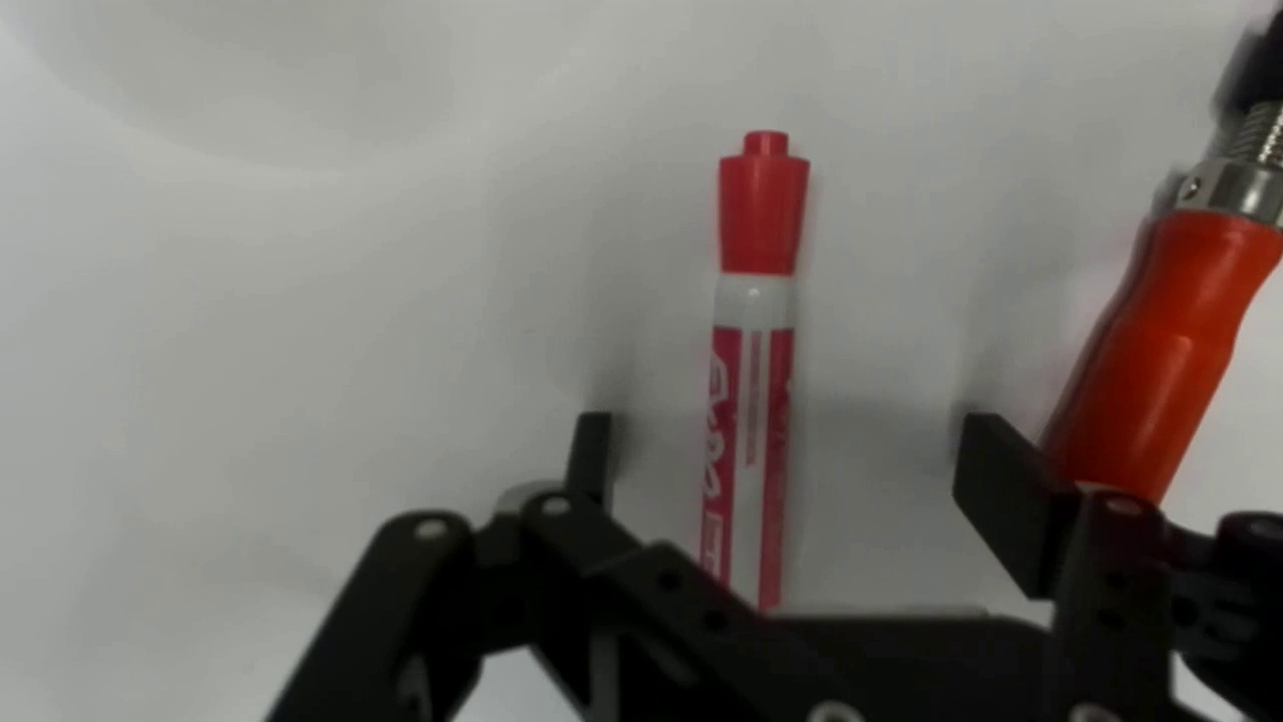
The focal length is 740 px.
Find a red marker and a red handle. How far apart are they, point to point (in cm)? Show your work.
Red marker: pixel (764, 173), depth ≈ 14.7 cm
Red handle: pixel (1120, 434), depth ≈ 15.9 cm
Gap in the image plane ≈ 9.5 cm
Depth gap = 15.9 - 14.7 = 1.2 cm
Straight-line distance = √(gap in the image plane² + depth gap²) = √(9.5² + 1.2²) = 9.6 cm
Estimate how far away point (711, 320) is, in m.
0.163
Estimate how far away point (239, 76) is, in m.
0.149
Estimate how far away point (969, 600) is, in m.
0.178
